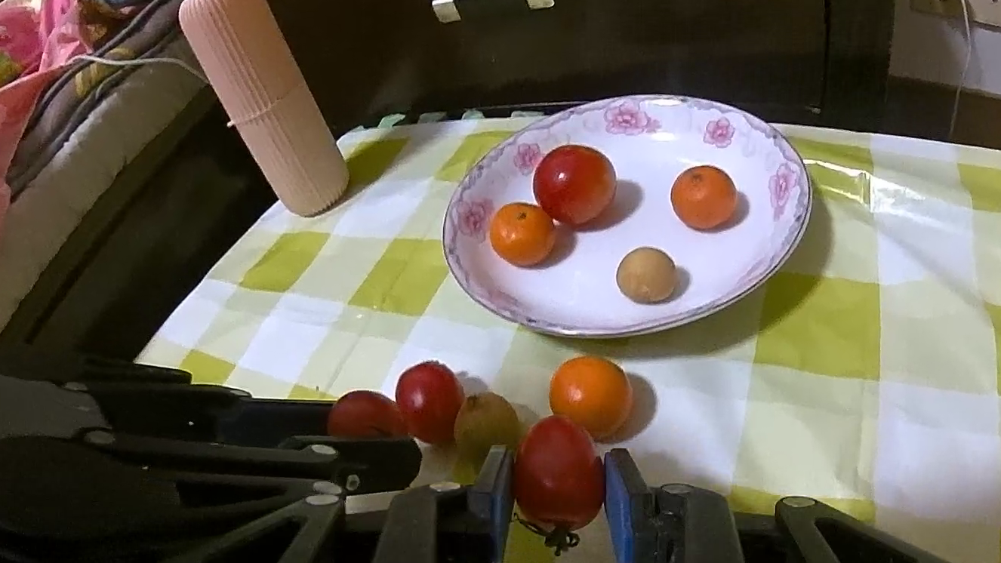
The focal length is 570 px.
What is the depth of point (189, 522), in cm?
8.0
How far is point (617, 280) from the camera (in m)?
0.270
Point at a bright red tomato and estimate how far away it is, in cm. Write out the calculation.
Position in the image: (556, 469)
Edges: (558, 416), (558, 527)
Size in the image = 527 - 416 = 111 px
True size ~ 2.9 cm
Distance = focal length * true size / size in the image = 570 * 2.9 / 111 = 14.9 cm
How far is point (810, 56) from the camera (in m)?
0.328
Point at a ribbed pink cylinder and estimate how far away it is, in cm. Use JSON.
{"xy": [233, 33], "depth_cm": 27.4}
